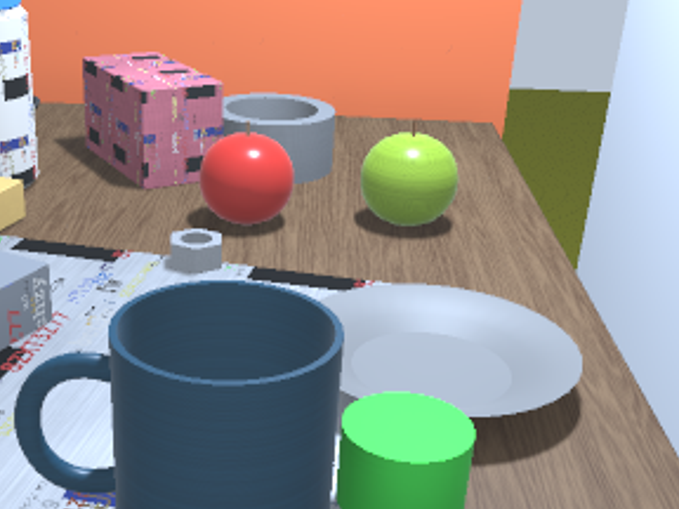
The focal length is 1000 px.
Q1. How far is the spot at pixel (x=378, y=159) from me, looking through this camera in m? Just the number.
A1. 0.709

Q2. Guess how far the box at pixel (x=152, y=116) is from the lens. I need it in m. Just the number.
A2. 0.758

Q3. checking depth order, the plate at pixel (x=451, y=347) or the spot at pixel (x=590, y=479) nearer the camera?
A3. spot at pixel (x=590, y=479)

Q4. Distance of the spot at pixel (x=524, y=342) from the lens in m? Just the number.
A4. 0.543

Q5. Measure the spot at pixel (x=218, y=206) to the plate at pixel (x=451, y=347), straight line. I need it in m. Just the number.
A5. 0.223

